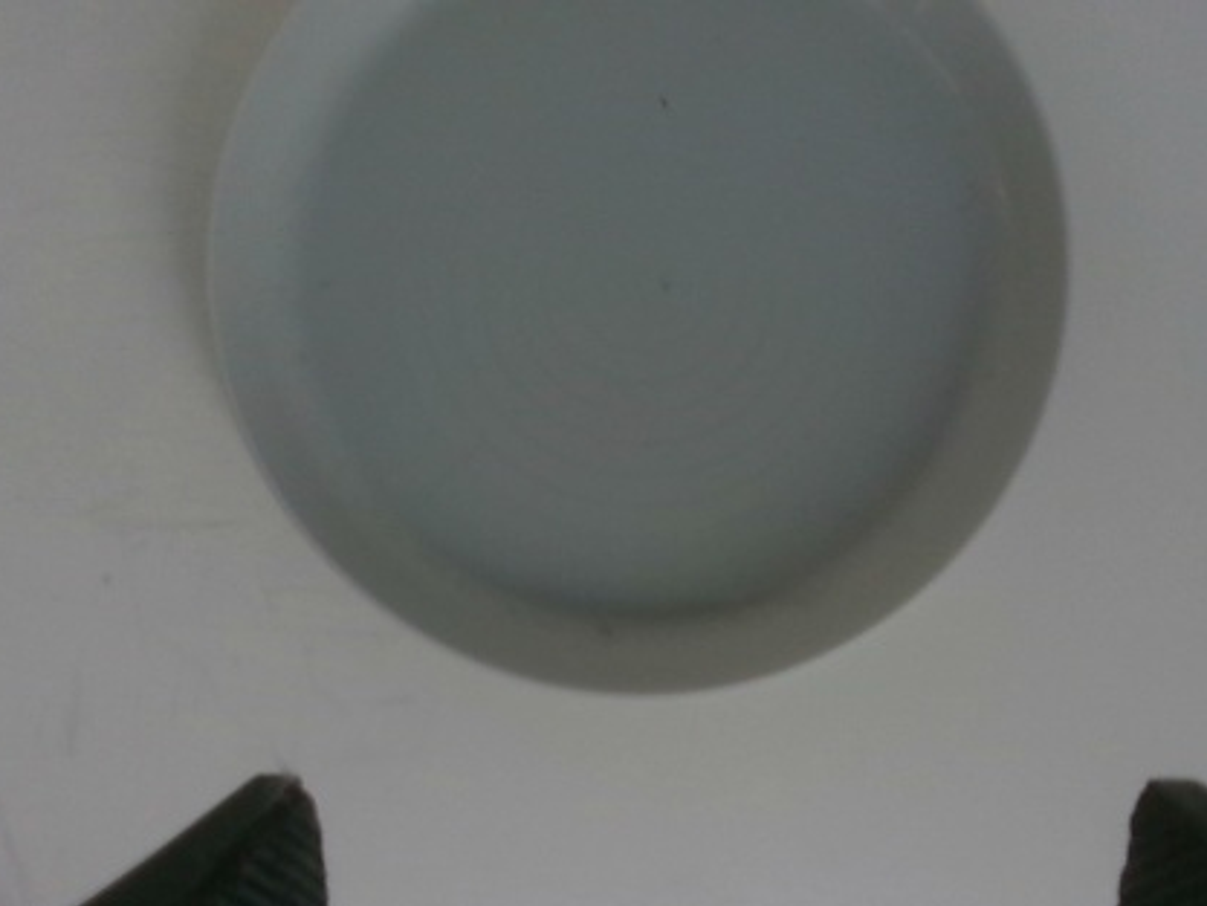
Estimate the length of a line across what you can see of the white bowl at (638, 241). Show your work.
Real size ≈ 18.4 cm
Edge pixels: (221, 344), (1055, 344)
Apparent size = 1055 - 221 = 834 px
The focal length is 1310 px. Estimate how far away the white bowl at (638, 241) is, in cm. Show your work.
Depth = focal length * real size / apparent size = 1310 * 18.4 / 834 = 28.9 cm
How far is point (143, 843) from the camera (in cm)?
30.5
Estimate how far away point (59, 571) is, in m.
0.30
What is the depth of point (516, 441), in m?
0.30
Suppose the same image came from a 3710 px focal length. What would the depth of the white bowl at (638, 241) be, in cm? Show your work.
Depth = focal length * real size / apparent size = 3710 * 18.4 / 834 = 81.9 cm
